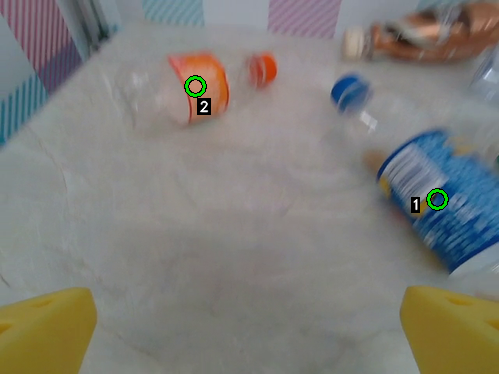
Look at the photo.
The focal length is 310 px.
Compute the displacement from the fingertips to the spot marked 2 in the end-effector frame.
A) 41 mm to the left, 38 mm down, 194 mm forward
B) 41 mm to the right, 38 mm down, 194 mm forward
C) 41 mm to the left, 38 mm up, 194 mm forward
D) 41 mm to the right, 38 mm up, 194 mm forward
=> C
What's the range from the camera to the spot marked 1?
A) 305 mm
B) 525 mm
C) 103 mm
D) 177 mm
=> D
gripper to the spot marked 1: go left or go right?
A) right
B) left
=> A
